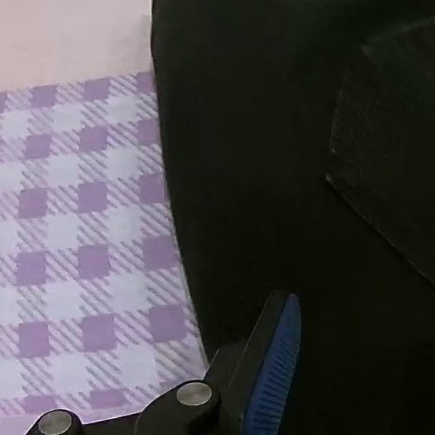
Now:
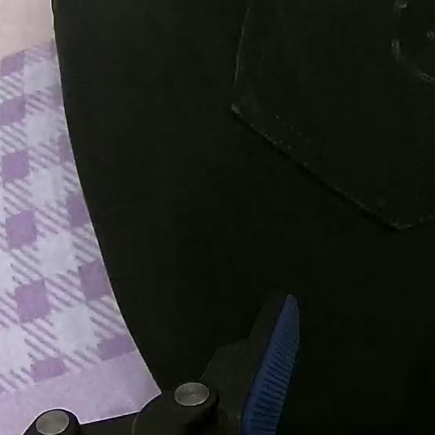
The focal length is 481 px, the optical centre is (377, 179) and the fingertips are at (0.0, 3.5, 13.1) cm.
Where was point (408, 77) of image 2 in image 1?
out of view
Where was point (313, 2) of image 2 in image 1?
[406, 77]
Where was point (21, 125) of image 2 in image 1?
[101, 156]
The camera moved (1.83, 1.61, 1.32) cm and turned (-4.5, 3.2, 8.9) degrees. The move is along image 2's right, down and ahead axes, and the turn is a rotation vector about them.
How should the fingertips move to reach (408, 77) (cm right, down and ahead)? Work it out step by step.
In image 1: out of view, so can't triangulate
Depth by eye ≈ 15.5 cm
Right of the camera = (x - centre x) · depth / focal length = (408 - 377) · 15.5 / 481 = 1.0 cm
Down from the camera = (y - centre y) · depth / focal length = (77 - 179) · 15.5 / 481 = -3.3 cm
From the fingertips = (right, down, depth) - fingertips = (1.0, -3.3, 15.5) - (0.0, 3.5, 13.1) = (1.0, -6.8, 2.4) cm
Would the fingertips close on that exact spot? no
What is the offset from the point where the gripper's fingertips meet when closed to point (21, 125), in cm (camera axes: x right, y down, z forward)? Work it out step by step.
In image 1: (101, 156)
Lens distortion: too large to triangulate
Depth by eye ≈ 14.5 cm
Right of the camera ≈ -13.6 cm
Down from the camera ≈ -2.0 cm
From the fingertips = (right, down, depth) - fingertips = (-13.6, -2.0, 14.5) - (0.0, 3.5, 13.1) = (-13.6, -5.5, 1.4) cm
Would the fingertips close on that exact spot? no
